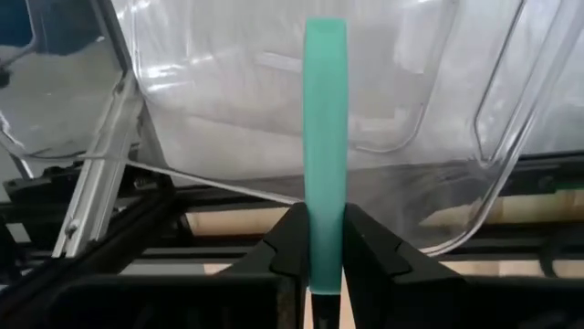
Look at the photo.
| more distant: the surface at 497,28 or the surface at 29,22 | The surface at 29,22 |
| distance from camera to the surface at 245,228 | 10.5 inches |
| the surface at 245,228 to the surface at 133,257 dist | 3.6 inches |
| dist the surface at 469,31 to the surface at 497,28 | 0.6 inches |
